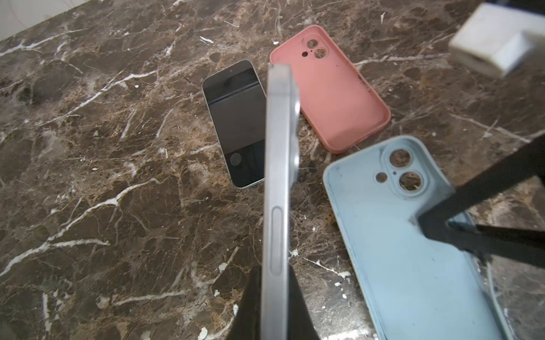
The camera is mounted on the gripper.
Q: i need the depth for the pink case at pixel (333,94)
Give it in cm.
A: Looks like 22.0 centimetres.
Q: Nearer to camera: the light blue phone case at pixel (412,258), or pixel (153,231)?
A: It looks like the light blue phone case at pixel (412,258) is nearer.
Q: Find the distance between pixel (483,322) and the camera. Give it in cm.
A: I'd estimate 14.9 centimetres.
Q: Can you see whether pixel (356,207) or pixel (425,58) is farther from the camera?
A: Pixel (425,58) is farther.
Q: Where along the depth axis is pixel (211,310), counting from the camera in cm?
A: Estimated at 18.6 centimetres.
